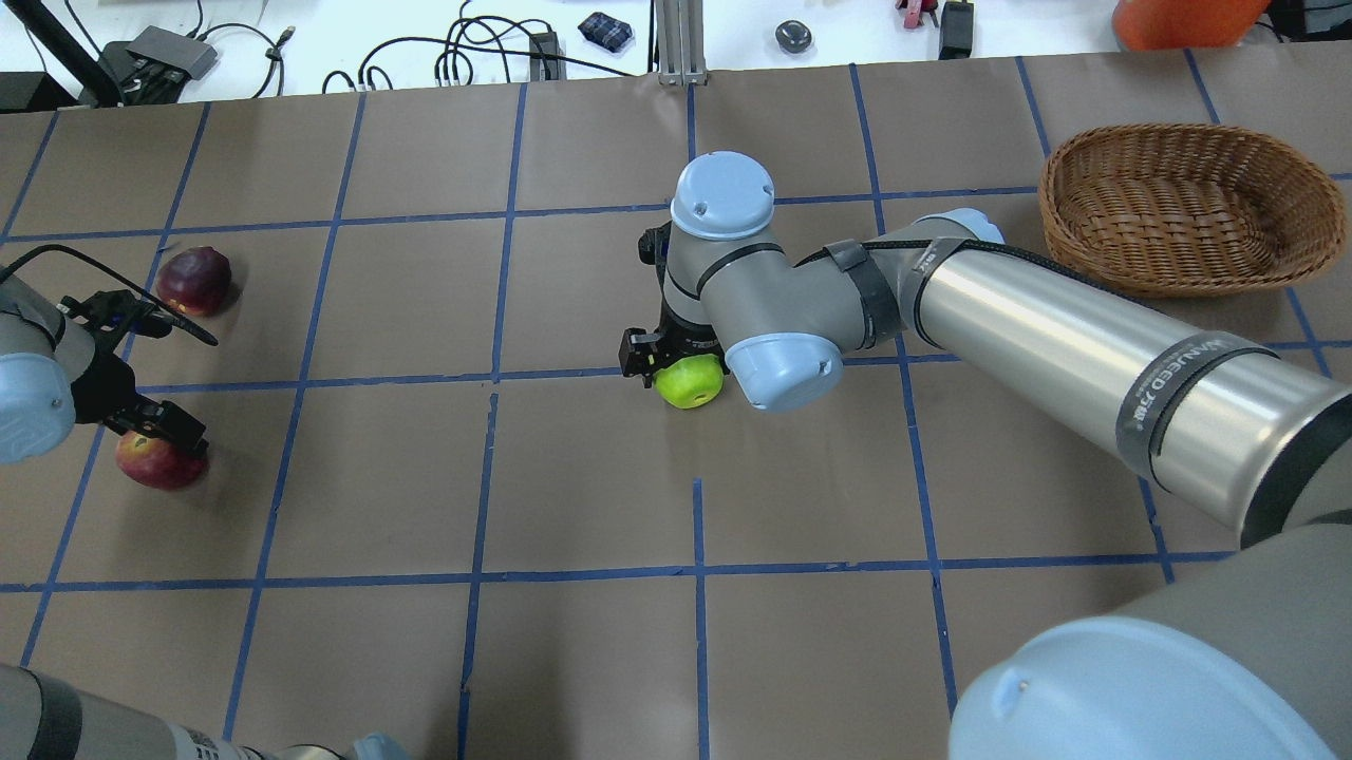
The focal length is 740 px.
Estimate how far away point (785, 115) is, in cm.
103.9
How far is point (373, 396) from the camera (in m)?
0.897
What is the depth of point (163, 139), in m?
1.092
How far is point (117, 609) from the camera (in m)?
0.803
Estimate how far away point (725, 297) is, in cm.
54.3
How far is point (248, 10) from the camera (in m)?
1.311
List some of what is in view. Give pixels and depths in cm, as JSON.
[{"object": "black power adapter", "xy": [957, 18], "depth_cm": 117.9}, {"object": "grey computer mouse", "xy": [793, 36], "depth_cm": 119.5}, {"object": "aluminium frame post", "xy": [679, 24], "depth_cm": 97.3}]
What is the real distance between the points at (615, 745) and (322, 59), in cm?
116.9
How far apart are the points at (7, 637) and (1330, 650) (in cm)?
110.1
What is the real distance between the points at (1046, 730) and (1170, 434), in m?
0.192
